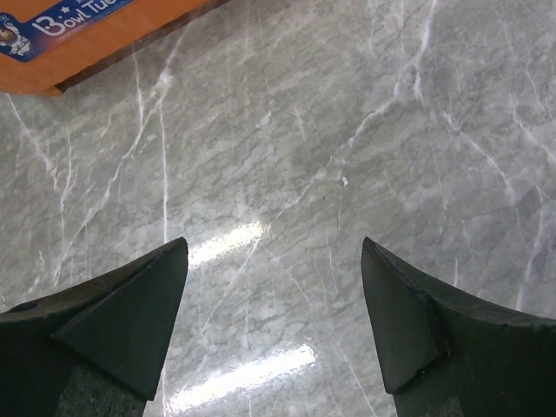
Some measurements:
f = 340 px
1. The surface at (217, 198) closer than 20 inches to the lens?
A: No
B: Yes
B
2. Tell me how far into the scene the surface at (504, 323) sits, measured from the camera.
A: 2.4 inches
B: 4.5 inches
A
3. Does the surface at (314, 164) lie beyond 30 inches of the camera?
A: Yes
B: No
B
4. Depth reading at the surface at (69, 380)?
A: 4.0 inches
B: 2.8 inches
B
5. Guess how far the surface at (295, 232) is from the lens.
A: 22.7 inches
B: 10.8 inches
C: 47.8 inches
D: 5.1 inches
B
6. Tell me the distance from the viewpoint to the surface at (155, 103).
A: 12.1 inches
B: 6.9 inches
A
7. Say the depth of the surface at (335, 188).
A: 6.0 inches
B: 10.7 inches
B
